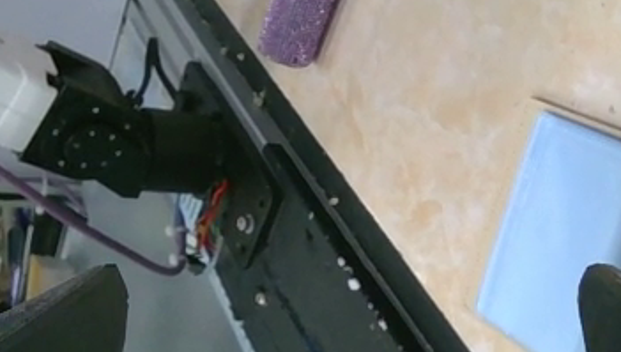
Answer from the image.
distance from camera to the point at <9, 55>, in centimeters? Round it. 48cm
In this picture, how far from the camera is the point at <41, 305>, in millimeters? 118mm
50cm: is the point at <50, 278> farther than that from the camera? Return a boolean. true
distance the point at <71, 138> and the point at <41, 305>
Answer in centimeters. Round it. 40cm
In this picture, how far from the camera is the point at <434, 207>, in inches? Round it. 15in
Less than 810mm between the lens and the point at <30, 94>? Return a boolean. true
